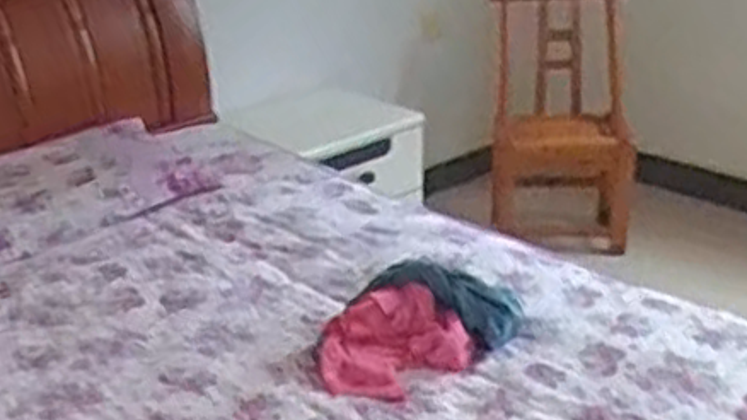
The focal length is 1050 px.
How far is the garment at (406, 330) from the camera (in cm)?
172.0
